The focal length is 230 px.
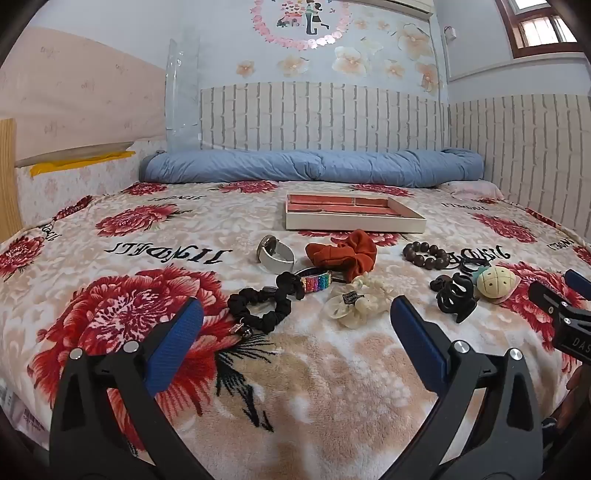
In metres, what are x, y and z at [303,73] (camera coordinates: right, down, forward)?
(0.055, -1.067, 1.236)

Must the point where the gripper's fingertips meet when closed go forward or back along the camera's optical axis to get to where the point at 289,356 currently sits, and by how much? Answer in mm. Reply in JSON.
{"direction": "forward", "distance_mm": 40}

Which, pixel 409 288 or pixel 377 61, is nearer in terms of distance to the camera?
pixel 409 288

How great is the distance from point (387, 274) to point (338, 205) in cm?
39.3

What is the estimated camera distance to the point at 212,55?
3.794ft

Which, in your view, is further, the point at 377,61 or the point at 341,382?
the point at 377,61

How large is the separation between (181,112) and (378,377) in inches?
68.08

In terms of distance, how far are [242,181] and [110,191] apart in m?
0.685

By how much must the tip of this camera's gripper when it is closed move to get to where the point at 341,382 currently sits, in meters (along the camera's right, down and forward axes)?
(0.034, 0.074, 0.010)

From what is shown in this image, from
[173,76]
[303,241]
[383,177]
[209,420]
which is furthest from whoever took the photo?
[173,76]

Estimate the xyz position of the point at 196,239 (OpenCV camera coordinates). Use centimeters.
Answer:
(-19.1, 0.8, 41.3)

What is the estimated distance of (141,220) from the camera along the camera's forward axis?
49.8 centimetres

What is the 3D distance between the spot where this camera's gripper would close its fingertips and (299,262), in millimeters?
221

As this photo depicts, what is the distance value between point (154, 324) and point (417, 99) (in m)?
1.836

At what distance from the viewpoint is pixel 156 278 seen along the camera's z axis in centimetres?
26.8

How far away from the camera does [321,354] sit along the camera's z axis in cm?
17.0

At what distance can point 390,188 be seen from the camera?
101.2 centimetres

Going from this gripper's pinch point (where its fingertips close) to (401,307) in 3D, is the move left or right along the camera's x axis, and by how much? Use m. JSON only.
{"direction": "right", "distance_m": 0.051}

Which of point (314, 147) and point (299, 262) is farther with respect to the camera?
point (314, 147)

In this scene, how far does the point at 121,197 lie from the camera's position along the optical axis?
0.789 m

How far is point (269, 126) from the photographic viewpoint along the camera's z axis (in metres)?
1.376

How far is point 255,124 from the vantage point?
1370 mm

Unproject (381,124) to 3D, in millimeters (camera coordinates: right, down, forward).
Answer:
(591, -761, 1357)

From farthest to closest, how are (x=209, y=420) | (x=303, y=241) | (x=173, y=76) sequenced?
1. (x=173, y=76)
2. (x=303, y=241)
3. (x=209, y=420)

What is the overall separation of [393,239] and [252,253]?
0.936ft

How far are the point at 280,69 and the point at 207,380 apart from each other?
1622mm

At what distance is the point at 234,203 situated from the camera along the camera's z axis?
2.181 ft
